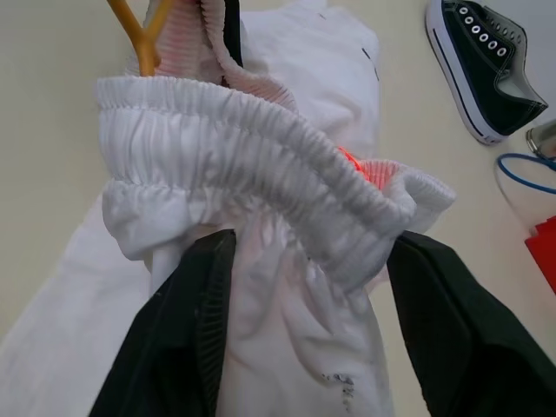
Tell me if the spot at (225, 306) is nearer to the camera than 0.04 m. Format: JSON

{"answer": false}

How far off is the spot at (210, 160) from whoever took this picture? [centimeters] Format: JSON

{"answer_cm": 8.9}

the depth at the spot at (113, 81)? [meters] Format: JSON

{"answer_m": 0.087}

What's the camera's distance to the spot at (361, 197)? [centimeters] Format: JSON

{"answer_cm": 8.2}

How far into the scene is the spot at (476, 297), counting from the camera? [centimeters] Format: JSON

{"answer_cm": 6.5}

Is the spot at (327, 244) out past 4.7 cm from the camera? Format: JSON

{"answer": true}

